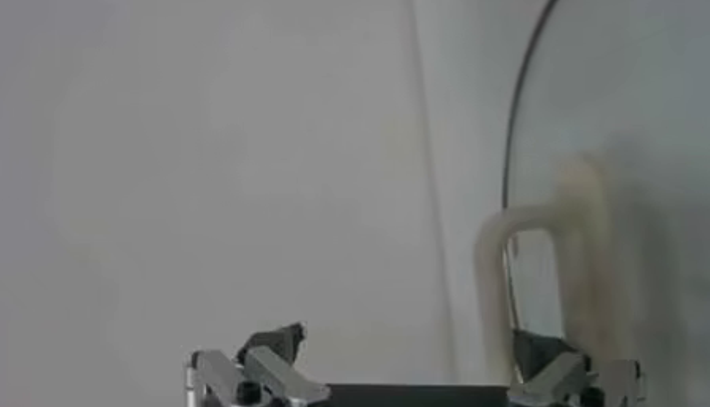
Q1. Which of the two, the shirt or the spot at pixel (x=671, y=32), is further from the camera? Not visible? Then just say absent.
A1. absent

